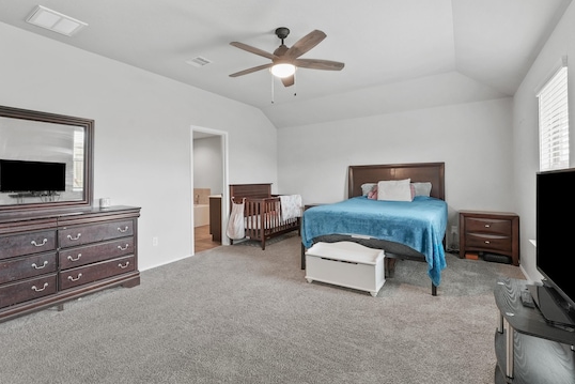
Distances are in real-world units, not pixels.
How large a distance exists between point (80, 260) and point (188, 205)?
178 centimetres

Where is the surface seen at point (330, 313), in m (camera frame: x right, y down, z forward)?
(0.37, 1.06, 2.56)

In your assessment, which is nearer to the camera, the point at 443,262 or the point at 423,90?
the point at 443,262

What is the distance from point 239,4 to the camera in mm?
2330

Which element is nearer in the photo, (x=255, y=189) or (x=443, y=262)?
(x=443, y=262)

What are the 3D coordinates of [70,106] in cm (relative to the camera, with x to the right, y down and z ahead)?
(-239, -94, 298)

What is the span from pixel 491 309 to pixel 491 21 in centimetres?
247

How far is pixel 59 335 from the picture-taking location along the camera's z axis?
7.06 feet

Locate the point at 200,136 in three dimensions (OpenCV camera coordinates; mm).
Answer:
(-2208, -1401, 7053)

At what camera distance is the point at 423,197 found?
4.84 meters

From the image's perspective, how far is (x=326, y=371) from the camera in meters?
1.81

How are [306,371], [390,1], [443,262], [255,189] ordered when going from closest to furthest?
[306,371]
[390,1]
[443,262]
[255,189]

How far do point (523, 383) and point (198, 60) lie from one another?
12.7 feet

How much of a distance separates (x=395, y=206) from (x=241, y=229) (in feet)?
8.23

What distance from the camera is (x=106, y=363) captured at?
6.03ft

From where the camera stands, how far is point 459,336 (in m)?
2.23

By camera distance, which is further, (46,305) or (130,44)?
(130,44)

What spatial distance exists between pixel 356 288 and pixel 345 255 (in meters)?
0.35

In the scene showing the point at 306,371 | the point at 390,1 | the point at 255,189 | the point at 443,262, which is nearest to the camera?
the point at 306,371

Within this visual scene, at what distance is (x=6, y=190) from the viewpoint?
2.51m

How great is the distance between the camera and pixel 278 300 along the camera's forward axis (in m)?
2.83

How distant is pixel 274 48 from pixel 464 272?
138 inches

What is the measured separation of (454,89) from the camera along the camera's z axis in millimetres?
4517
